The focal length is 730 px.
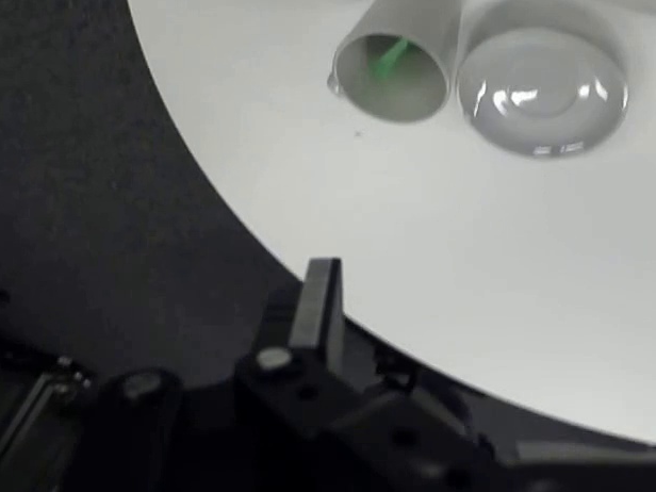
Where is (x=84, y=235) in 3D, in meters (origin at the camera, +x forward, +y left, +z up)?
(2.701, 0.861, 0.041)

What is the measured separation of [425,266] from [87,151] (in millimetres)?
1657

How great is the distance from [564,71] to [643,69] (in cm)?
6.2

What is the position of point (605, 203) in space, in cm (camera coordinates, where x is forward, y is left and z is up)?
(69.0, -27.1, 4.1)

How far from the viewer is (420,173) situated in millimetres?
747

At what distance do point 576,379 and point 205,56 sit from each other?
2.058ft

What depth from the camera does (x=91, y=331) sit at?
339.9 centimetres

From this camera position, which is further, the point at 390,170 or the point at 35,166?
the point at 35,166

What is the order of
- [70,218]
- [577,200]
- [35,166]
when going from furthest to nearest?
[70,218]
[35,166]
[577,200]

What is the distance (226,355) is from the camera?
10.271 ft

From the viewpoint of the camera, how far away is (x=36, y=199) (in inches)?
102.24

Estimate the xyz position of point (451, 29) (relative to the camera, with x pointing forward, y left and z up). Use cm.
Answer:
(52.6, -9.2, 16.1)

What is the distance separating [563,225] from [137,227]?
200.5cm

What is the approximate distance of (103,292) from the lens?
9.934ft

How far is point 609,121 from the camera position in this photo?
589 mm

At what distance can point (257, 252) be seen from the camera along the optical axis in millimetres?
2425

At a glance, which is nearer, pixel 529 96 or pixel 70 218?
pixel 529 96

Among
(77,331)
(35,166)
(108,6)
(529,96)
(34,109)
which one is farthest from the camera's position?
(77,331)

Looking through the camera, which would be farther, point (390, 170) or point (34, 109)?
point (34, 109)

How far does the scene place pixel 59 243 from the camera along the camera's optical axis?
280.8 centimetres

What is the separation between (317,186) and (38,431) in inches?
153.72

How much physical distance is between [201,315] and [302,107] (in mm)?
2261

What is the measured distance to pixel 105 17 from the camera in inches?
70.66
